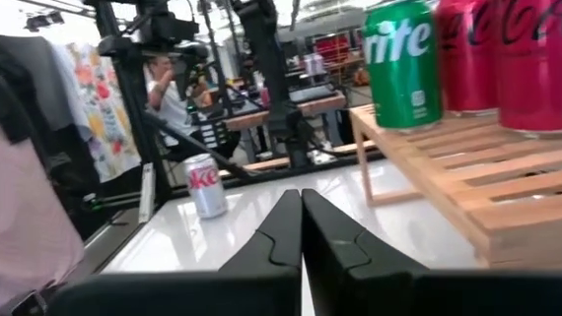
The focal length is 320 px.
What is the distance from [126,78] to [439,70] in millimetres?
676

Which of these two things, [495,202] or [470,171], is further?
[470,171]

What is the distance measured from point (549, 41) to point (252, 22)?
57.9 cm

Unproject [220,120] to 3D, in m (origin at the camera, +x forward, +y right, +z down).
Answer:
(2.382, -0.456, -0.282)

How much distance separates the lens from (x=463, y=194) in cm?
18.0

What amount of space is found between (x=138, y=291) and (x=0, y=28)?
3.320 m

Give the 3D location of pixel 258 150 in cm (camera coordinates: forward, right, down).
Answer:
(247.9, -17.3, -6.2)

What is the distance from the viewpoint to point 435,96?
0.998 feet

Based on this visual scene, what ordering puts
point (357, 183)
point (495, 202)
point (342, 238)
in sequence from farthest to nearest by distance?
1. point (357, 183)
2. point (495, 202)
3. point (342, 238)

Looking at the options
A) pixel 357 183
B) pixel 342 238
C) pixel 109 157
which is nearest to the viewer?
pixel 342 238

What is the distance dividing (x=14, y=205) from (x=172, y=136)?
7.305 ft

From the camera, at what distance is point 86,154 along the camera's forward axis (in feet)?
10.130

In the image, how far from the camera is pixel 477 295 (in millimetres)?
37

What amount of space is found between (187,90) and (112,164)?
10.658 feet

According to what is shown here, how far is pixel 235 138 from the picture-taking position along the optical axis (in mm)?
2470

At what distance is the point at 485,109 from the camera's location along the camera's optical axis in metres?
0.311

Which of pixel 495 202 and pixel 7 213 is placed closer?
pixel 495 202

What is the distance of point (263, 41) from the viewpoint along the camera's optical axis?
69.5 centimetres

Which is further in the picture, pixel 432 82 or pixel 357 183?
pixel 357 183

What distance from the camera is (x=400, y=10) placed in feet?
0.919

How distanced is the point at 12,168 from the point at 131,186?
1.387 m

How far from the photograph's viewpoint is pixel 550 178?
175 mm

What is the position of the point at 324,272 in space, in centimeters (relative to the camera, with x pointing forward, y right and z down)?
(7.7, 1.0, 2.7)
